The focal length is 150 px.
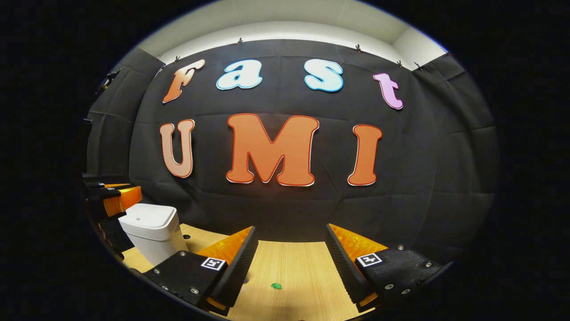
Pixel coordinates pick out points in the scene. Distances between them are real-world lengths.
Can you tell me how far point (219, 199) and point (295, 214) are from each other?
33.9 centimetres

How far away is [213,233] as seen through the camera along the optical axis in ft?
2.03

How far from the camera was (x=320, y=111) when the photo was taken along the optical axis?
0.51 meters

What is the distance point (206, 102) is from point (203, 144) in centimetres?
22.5

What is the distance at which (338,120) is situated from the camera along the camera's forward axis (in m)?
0.51

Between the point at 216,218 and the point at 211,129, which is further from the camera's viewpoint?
the point at 216,218

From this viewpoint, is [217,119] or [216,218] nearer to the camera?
[217,119]

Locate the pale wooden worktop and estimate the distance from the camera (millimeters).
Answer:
[294, 262], 456 millimeters

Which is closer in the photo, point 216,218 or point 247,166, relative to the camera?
point 247,166

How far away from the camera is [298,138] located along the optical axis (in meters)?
0.51

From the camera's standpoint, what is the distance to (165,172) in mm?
549

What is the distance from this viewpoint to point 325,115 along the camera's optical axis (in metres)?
0.51

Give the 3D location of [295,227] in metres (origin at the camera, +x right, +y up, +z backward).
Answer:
(0.043, -0.325, -0.588)

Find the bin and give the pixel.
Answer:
(151,231)

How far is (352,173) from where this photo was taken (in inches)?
20.80

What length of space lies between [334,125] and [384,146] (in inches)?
10.22

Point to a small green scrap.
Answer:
(275, 286)

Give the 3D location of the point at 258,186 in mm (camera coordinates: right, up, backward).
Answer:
(-108, -97, -541)

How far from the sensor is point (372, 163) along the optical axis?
52.2 centimetres

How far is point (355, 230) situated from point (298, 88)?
790mm
